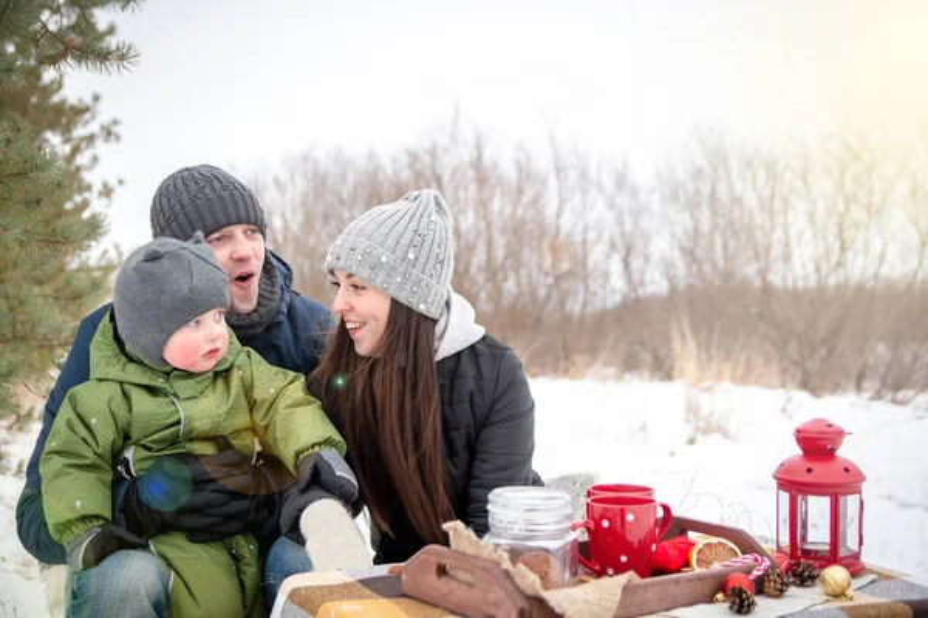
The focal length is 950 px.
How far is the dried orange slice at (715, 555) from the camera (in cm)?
162.0
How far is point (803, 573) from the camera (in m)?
1.54
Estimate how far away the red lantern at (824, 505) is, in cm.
168.5
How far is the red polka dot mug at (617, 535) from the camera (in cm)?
156.0
